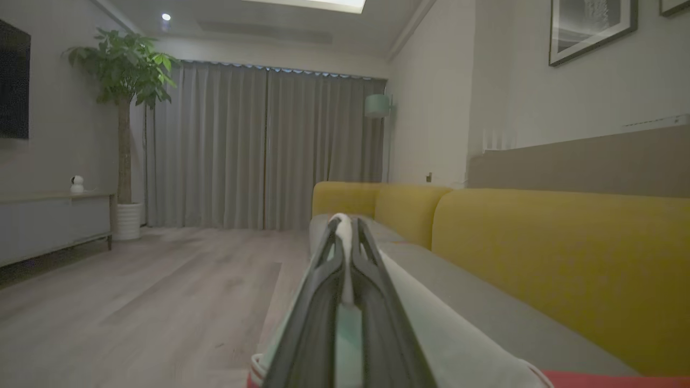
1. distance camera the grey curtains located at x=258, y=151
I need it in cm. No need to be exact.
approx. 334 cm
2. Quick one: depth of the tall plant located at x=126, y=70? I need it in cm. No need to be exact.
approx. 227 cm
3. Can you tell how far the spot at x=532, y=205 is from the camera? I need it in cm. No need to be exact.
approx. 85 cm
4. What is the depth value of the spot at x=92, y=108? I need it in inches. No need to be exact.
approx. 90 in
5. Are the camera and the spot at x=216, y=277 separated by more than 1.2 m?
yep
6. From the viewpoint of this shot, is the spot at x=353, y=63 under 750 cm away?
yep
